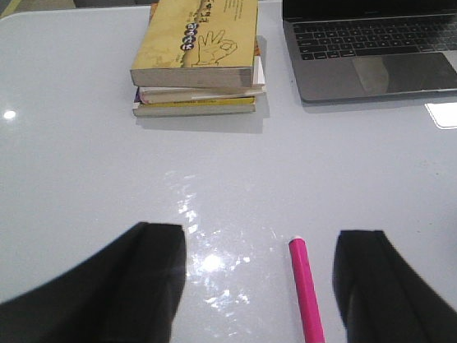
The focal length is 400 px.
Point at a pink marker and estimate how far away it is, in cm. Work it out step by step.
Pixel: (306, 299)
Endpoints: (299, 309), (318, 305)
Apparent span = √((318 − 299)² + (309 − 305)²) = 19 px
Actual span ≈ 1.6 cm
Depth = focal length × actual span / apparent span = 400 × 1.6 / 19 = 33.7 cm
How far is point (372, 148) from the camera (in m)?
0.472
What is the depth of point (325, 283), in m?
0.357
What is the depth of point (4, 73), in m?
0.579
